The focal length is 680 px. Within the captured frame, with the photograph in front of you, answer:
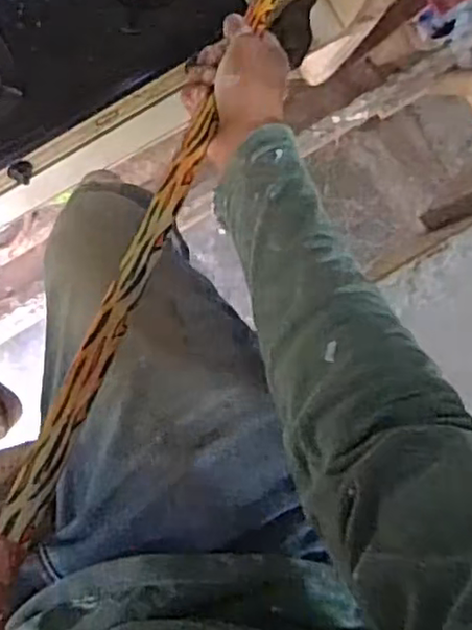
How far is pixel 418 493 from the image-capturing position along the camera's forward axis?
354 millimetres

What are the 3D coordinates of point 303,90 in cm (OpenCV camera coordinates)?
(18.9, -65.7, 197.7)

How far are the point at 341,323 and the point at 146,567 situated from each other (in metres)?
0.215

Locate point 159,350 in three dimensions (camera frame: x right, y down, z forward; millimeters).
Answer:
(-60, 26, 512)

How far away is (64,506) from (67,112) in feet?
3.269

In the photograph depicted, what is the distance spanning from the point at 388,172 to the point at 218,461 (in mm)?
1698

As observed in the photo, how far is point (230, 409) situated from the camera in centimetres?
50.0

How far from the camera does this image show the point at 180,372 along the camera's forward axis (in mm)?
506

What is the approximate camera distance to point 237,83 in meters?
0.484

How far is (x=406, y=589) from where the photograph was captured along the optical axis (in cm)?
31.7

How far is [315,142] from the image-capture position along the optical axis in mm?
1528

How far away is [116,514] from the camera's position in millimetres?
492

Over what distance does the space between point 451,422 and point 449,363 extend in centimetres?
21.8

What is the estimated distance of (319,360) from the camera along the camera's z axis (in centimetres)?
43.0

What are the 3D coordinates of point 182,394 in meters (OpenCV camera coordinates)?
(-0.041, 0.056, 0.498)

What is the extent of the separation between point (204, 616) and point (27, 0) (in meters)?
1.199

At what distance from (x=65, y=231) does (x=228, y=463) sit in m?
0.221

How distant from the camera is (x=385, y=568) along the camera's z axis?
1.100 ft
